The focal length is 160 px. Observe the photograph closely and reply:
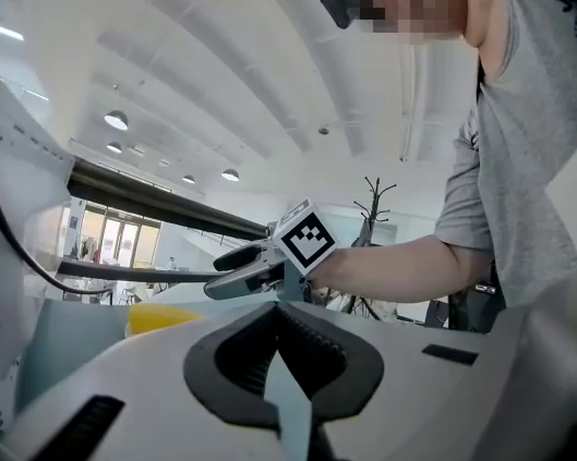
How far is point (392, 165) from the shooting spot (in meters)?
3.538

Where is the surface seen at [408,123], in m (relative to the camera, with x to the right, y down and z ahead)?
(2.090, -1.781, 2.184)

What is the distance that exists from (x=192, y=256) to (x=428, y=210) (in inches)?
334.56

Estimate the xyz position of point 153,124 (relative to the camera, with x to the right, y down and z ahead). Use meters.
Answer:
(-4.184, -3.304, 3.591)

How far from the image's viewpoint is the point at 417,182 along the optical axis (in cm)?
326.7

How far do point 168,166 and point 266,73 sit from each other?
5176 millimetres

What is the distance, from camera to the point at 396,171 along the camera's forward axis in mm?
3492

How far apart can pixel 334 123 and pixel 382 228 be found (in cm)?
371.9

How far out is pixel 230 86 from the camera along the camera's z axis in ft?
8.417

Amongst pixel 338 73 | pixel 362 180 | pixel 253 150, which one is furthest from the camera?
pixel 253 150

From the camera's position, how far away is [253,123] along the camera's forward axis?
3749 millimetres

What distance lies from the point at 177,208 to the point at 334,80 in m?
3.077

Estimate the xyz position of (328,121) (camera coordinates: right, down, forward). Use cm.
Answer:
(90.9, -234.0, 312.0)

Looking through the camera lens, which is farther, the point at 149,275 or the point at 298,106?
the point at 298,106

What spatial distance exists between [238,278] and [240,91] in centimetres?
395.6

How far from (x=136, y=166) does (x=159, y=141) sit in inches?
53.40

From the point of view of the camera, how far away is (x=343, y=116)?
2.700 metres

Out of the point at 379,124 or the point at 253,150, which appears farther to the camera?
the point at 253,150

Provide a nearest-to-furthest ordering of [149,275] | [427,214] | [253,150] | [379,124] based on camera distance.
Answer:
[149,275] < [379,124] < [427,214] < [253,150]

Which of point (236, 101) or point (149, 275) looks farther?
point (236, 101)

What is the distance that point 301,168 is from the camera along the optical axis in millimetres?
4759

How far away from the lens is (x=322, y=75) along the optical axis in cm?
187.0

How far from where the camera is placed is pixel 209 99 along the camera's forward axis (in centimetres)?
296.8
